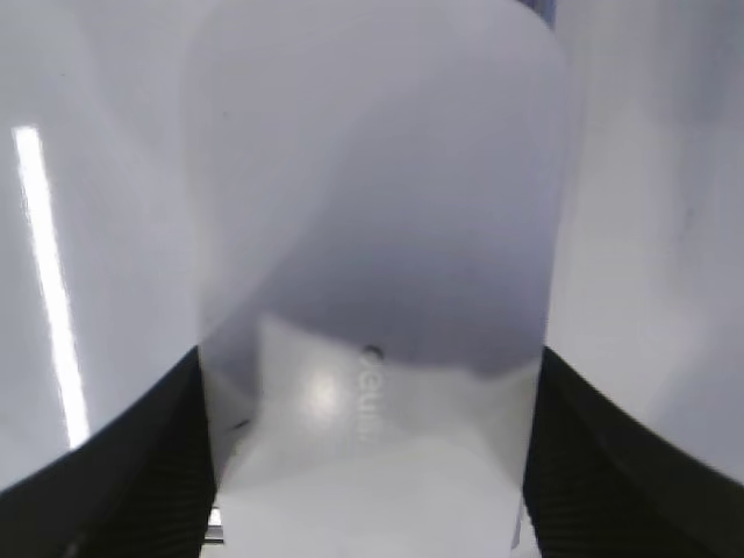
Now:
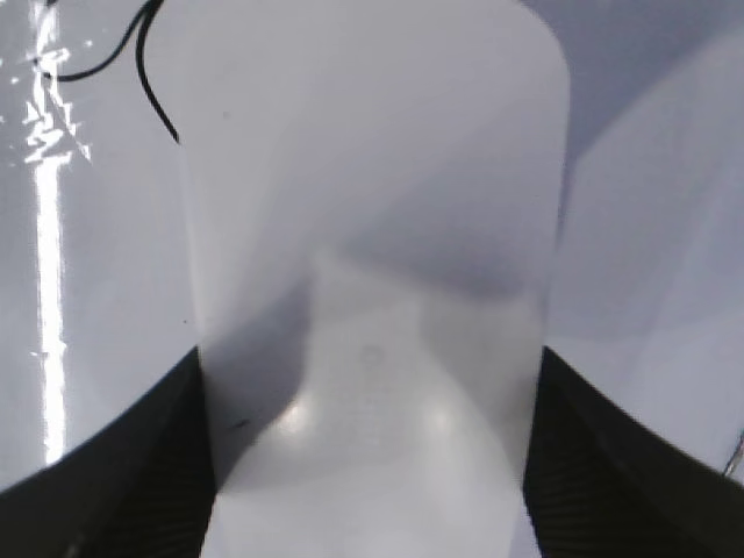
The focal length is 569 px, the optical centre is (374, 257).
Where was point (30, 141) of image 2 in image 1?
out of view
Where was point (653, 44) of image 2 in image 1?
out of view
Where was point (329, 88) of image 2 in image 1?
out of view
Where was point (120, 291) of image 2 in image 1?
out of view
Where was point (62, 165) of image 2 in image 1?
out of view
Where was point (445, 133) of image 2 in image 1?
out of view
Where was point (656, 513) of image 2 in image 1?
on the gripper
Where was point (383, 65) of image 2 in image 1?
out of view
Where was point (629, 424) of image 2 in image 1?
on the gripper
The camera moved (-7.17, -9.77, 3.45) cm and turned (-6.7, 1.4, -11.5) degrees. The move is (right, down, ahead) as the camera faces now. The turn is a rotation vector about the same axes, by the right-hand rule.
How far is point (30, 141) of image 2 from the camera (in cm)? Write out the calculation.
Same point in image 1: out of view, so can't triangulate
Estimated depth ≈ 17.4 cm
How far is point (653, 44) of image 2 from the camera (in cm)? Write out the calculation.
Same point in image 1: out of view, so can't triangulate
Estimated depth ≈ 14.9 cm
